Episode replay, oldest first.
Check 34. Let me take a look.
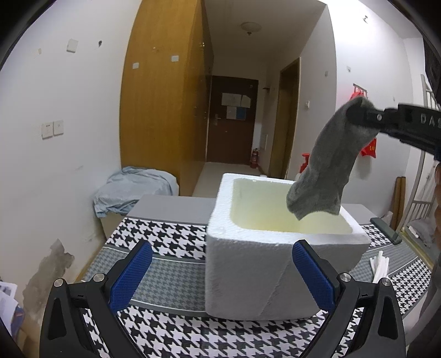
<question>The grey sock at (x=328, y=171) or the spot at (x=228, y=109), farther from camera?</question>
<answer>spot at (x=228, y=109)</answer>
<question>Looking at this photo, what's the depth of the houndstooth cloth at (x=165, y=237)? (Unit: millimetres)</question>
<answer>360</answer>
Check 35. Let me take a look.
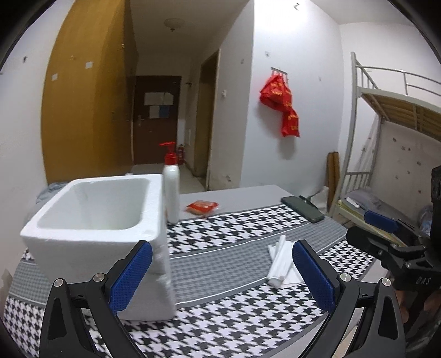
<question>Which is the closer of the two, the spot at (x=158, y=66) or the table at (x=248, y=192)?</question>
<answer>table at (x=248, y=192)</answer>
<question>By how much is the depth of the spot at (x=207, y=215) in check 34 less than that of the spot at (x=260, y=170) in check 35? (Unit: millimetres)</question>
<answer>1133</answer>
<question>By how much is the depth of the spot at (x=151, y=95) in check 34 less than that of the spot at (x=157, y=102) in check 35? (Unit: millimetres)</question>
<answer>1996</answer>
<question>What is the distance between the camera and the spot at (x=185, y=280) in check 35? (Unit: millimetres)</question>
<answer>261</answer>
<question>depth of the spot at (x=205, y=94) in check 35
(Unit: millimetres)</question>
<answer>2476</answer>
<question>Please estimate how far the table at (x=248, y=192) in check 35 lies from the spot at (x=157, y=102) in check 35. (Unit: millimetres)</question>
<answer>3521</answer>
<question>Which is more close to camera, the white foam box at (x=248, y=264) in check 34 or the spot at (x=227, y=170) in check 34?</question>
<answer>white foam box at (x=248, y=264) in check 34</answer>
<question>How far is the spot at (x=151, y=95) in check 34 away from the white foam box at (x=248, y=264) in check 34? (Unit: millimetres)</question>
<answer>1444</answer>
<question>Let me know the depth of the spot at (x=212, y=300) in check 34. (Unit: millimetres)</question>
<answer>171</answer>
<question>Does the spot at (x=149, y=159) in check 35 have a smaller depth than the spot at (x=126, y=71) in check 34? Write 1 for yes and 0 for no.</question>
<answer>0</answer>
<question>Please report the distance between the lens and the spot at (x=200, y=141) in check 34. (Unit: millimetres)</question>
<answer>2760</answer>
